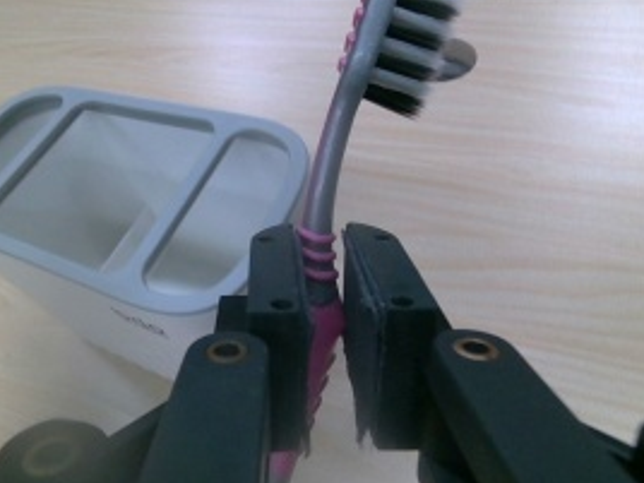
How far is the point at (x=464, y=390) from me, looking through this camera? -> about 6.5cm
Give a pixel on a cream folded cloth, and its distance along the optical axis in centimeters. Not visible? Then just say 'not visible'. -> not visible
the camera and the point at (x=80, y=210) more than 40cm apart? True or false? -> false
